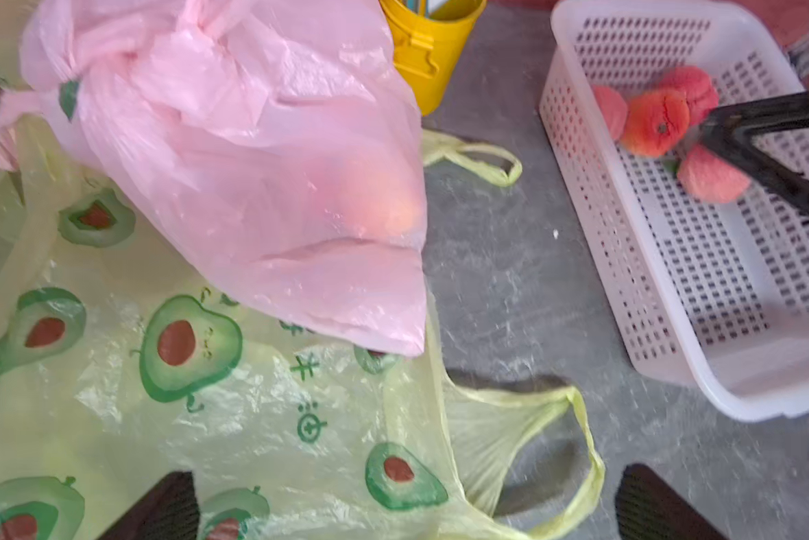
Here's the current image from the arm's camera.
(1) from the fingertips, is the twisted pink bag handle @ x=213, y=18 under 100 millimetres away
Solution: No
